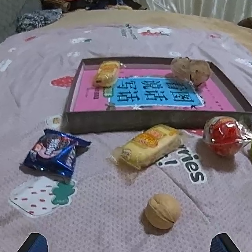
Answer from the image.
Question: Checking: how far is the spot at (136, 34) from my camera right now?
Answer: I'd estimate 77 cm.

Question: between the shallow dark box at (156, 121) and the walnut at (161, 211) which is further from camera
Answer: The shallow dark box, by depth.

Question: What's the depth to the yellow wrapped cake at (108, 72)?
Answer: Estimated at 44 cm.

Question: Report the depth value at the spot at (108, 22).
Answer: About 106 cm.

